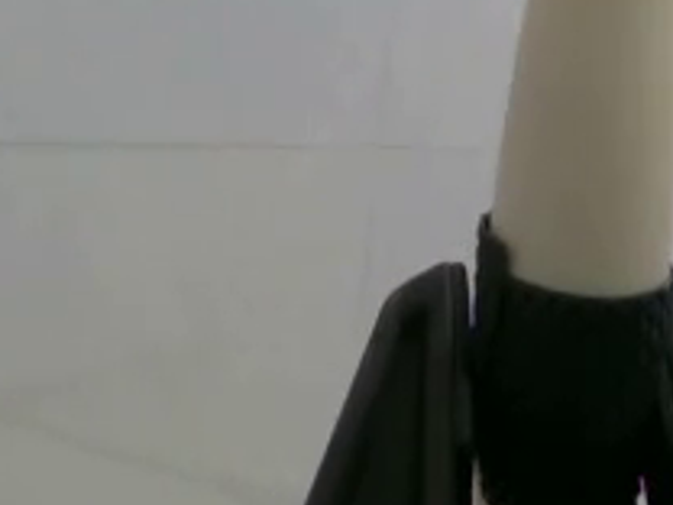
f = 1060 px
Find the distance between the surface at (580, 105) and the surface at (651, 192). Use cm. 1.1
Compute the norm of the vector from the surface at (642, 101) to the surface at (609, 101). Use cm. 0.3
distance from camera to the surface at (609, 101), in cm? 10.2
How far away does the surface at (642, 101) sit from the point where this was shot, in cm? 10.2
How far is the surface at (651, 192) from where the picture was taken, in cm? 10.3
